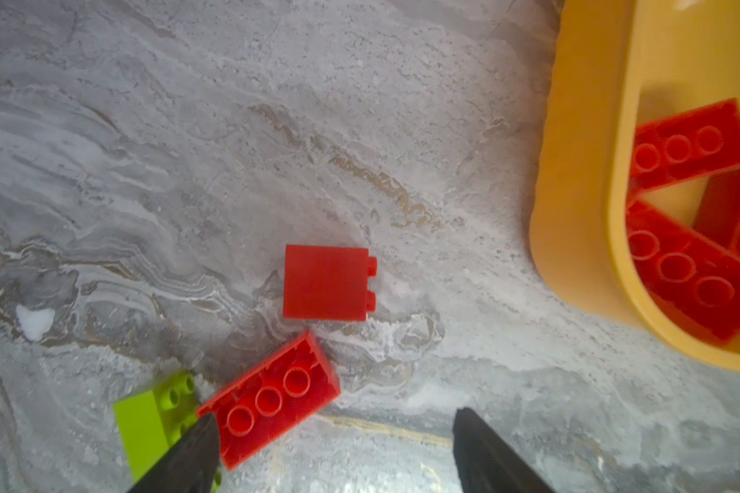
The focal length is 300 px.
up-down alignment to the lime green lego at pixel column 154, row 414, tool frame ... Down by 3.1 cm
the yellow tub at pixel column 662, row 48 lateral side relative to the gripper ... Right
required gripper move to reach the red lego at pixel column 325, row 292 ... Left by 0.6 cm, up by 1.2 cm, forward by 5.3 cm
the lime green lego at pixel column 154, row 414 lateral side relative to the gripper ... Left
